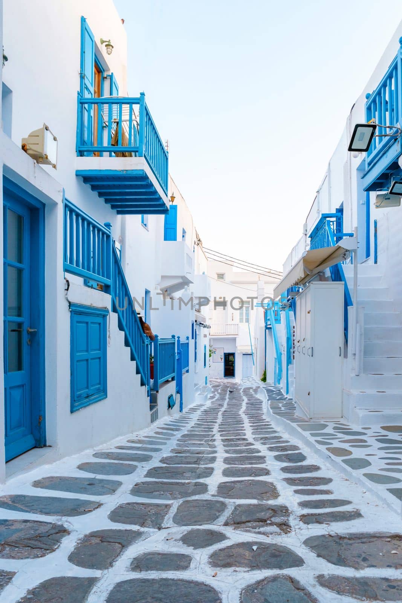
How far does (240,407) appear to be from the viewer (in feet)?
47.2

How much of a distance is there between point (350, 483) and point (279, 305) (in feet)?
50.6

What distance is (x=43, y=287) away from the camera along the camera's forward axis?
4.40m

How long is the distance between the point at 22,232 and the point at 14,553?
269 centimetres

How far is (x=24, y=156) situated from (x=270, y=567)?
3328 mm

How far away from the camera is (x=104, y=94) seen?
9070 mm

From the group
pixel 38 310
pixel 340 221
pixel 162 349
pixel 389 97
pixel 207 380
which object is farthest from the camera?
pixel 207 380

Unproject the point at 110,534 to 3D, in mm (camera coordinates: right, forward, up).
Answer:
(-514, 2766, -1322)

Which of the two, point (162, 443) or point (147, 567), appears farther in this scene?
point (162, 443)

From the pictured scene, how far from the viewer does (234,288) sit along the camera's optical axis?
37.8 meters

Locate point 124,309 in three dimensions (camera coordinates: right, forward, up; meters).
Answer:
(-1.07, 6.89, -0.11)

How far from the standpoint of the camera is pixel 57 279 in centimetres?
444

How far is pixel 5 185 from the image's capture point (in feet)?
12.4

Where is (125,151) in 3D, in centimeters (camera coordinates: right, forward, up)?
(-112, 723, 222)

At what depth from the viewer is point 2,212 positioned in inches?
137

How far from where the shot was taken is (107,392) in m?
5.92

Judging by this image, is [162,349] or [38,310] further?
[162,349]

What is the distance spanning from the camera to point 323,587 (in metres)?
2.17

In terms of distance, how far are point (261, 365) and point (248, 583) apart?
87.0 feet

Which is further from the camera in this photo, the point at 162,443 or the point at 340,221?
the point at 340,221

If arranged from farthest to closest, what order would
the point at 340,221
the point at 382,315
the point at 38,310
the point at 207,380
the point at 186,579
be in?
the point at 207,380 → the point at 340,221 → the point at 382,315 → the point at 38,310 → the point at 186,579

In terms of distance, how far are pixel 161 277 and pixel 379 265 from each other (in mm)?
6293

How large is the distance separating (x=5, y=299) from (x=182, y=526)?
223 cm
